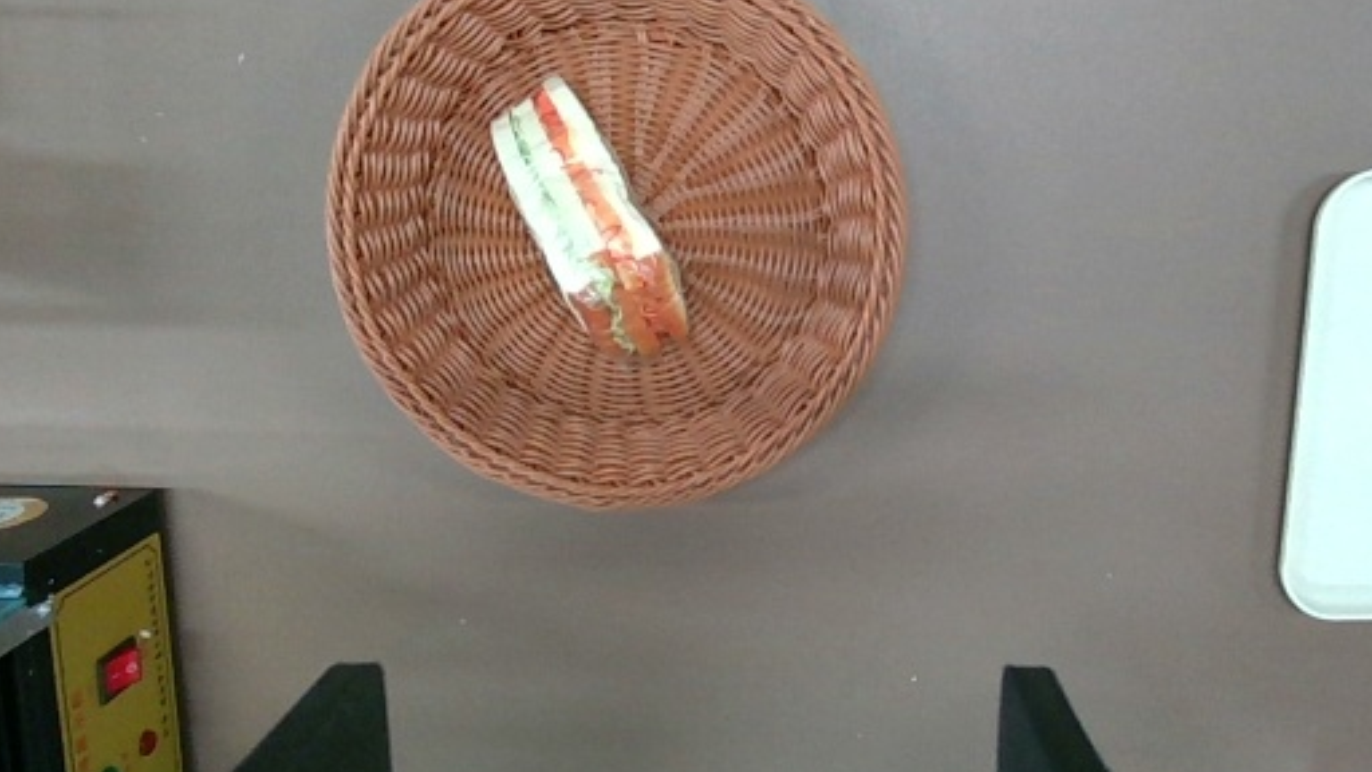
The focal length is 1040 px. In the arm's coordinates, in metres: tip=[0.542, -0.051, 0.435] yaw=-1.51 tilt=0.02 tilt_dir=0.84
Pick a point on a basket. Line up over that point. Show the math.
Basket: pixel (738, 113)
Going straight down, the gripper lands at: (760, 327)
Error right in the image ≈ -0.010 m
Error up in the image ≈ 0.116 m
Image right, in the arm's axes = (cos(yaw), sin(yaw)) = (cos(-1.51), sin(-1.51)) = (0.061, -0.998)
Image up, in the arm's axes = (-sin(yaw), cos(yaw)) = (0.998, 0.061)
Move = error right * image right + error up * image up = -0.010 * (0.061, -0.998) + 0.116 * (0.998, 0.061) = (0.115, 0.017) m
Target = tip + move = (0.542, -0.051) + (0.115, 0.017) = (0.657, -0.034) m
Length of the move = sqrt(0.115^2 + 0.017^2) = 0.116 m
Lined up already (within 0.02 m)? 0.116 >= 0.02, so no
